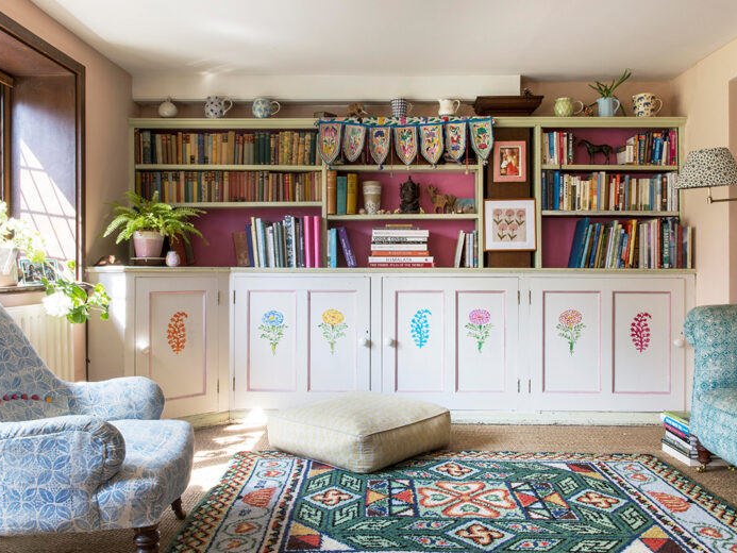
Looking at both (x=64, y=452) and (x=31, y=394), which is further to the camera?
(x=31, y=394)

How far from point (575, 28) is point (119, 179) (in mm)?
2827

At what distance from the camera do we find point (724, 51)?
10.9ft

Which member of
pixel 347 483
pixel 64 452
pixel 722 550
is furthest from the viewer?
pixel 347 483

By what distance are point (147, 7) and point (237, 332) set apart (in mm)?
1849

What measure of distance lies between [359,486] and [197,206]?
223cm

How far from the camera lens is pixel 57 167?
3.20m

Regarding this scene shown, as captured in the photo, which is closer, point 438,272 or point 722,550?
point 722,550

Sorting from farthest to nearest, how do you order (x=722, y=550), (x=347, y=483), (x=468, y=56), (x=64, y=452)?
(x=468, y=56) > (x=347, y=483) > (x=722, y=550) > (x=64, y=452)

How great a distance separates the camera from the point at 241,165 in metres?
3.83

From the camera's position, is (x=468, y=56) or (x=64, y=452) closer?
(x=64, y=452)

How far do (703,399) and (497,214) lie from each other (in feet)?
5.48

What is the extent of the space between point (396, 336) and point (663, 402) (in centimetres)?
170

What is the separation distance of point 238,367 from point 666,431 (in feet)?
8.00

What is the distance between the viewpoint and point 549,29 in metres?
3.10

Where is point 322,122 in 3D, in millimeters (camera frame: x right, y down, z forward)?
(-292, -984, 3741)

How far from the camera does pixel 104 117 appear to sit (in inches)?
138

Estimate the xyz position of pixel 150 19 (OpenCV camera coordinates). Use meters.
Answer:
(-1.12, -1.32, 3.00)

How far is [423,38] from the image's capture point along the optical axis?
10.6 ft

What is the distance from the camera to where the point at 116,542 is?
199 centimetres

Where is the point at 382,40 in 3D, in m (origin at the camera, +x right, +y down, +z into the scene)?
(0.08, -1.32, 3.28)

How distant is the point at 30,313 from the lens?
2.75 meters

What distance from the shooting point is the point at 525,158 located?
12.5ft
